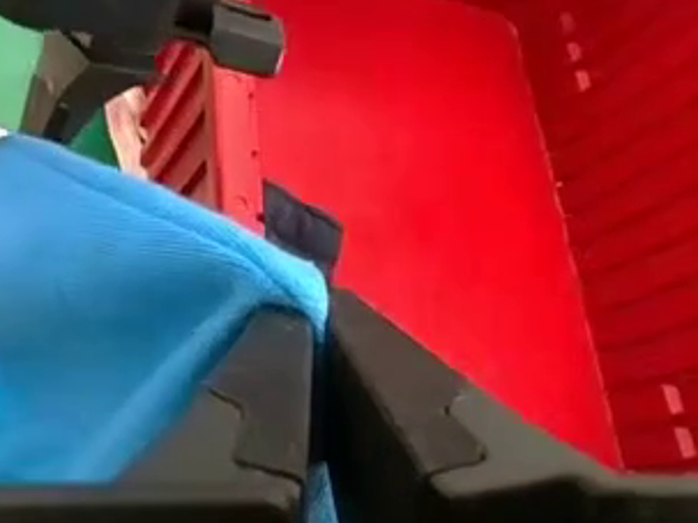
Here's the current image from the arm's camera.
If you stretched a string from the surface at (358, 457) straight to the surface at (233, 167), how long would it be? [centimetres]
I get 26.3 cm.
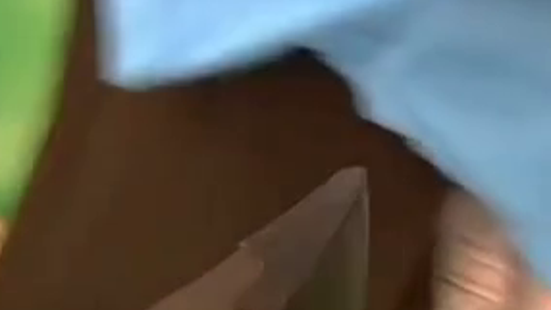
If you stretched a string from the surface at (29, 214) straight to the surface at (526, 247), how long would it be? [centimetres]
I get 18.5 cm.
